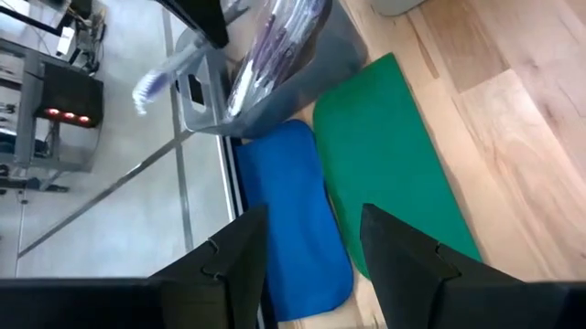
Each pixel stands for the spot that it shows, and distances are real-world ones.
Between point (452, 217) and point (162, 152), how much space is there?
2.21m

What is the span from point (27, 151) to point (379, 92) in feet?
10.94

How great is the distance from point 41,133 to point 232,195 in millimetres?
3553

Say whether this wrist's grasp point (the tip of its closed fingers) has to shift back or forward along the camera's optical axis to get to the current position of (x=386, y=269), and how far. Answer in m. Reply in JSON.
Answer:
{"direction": "back", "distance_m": 0.026}

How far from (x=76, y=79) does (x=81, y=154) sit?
787 mm

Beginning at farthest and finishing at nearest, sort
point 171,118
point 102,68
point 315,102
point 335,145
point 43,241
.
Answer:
point 43,241
point 102,68
point 171,118
point 315,102
point 335,145

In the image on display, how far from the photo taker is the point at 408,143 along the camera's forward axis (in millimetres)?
252

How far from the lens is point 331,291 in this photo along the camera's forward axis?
271 millimetres

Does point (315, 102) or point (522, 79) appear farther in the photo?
point (315, 102)

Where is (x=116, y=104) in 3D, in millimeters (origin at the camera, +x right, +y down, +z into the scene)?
(-1690, -594, 2787)

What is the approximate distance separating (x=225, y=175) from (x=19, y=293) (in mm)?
336

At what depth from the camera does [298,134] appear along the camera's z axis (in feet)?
1.06

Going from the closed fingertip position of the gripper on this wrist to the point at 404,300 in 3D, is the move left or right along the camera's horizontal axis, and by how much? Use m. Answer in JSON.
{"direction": "right", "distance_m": 0.017}

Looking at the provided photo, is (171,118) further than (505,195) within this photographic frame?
Yes

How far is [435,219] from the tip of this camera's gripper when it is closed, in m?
0.16

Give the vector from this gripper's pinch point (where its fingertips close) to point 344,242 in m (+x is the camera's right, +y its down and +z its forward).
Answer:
(0.035, 0.050, 0.163)

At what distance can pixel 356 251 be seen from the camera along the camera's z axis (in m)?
0.27

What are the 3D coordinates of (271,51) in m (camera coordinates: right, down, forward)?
(-0.025, -0.122, 0.312)

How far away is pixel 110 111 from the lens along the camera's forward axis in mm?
2853

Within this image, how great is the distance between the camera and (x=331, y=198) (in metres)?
0.29

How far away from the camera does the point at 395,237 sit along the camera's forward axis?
3.06 inches

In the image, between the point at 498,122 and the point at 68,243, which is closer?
the point at 498,122

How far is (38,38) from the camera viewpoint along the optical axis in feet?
11.02

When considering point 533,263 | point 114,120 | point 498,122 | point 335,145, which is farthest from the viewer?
point 114,120

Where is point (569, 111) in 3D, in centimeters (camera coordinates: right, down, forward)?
(18.2, -3.7, 19.4)

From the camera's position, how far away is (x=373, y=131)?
0.27 meters

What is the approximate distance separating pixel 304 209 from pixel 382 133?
10.7 centimetres
